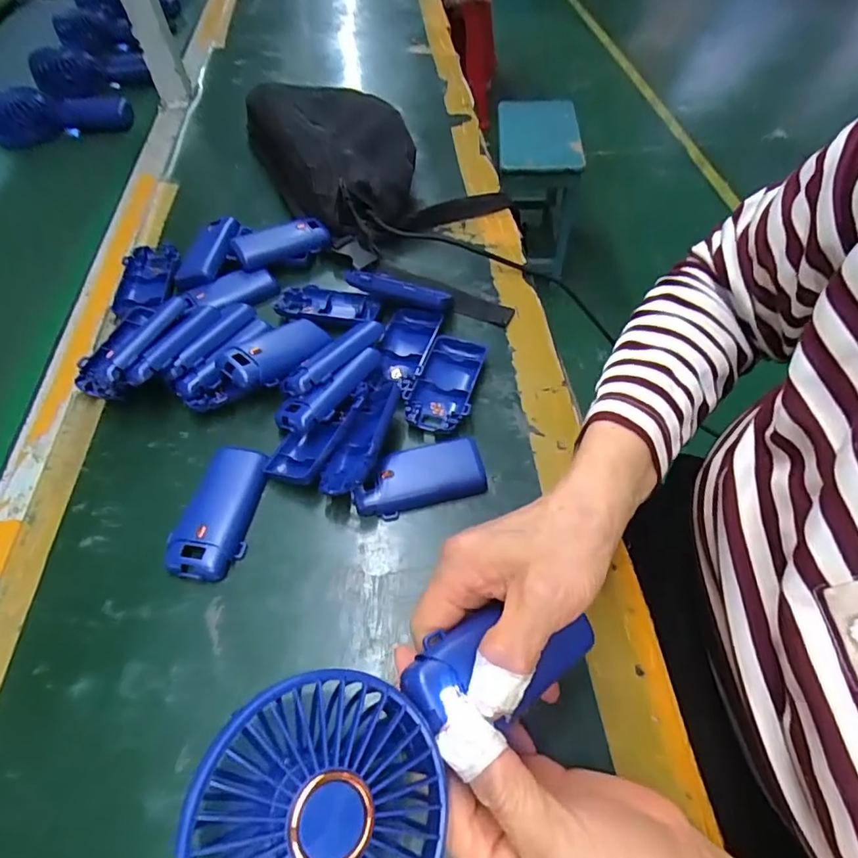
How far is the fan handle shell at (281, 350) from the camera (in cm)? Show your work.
Opposite edges: (228, 378), (324, 331)
Actual size ≈ 8.6 cm
Apparent size = √((324 - 228)² + (378 - 331)²) = 107 px
Focal length ≈ 500 px
Depth = focal length · actual size / apparent size = 500 · 8.6 / 107 = 40.2 cm
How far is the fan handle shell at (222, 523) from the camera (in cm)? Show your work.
Opposite edges: (236, 447), (196, 579)
Actual size ≈ 9.4 cm
Apparent size = √((236 - 196)² + (579 - 447)²) = 138 px
Depth = focal length · actual size / apparent size = 500 · 9.4 / 138 = 34.1 cm
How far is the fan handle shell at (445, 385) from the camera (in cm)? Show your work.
Opposite edges: (461, 339), (430, 433)
Actual size ≈ 7.9 cm
Apparent size = √((461 - 430)² + (433 - 339)²) = 99 px
Depth = focal length · actual size / apparent size = 500 · 7.9 / 99 = 39.9 cm
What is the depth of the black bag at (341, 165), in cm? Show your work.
Opposite edges: (253, 152), (416, 152)
Actual size ≈ 18.2 cm
Apparent size = 416 - 253 = 163 px
Depth = focal length · actual size / apparent size = 500 · 18.2 / 163 = 55.8 cm
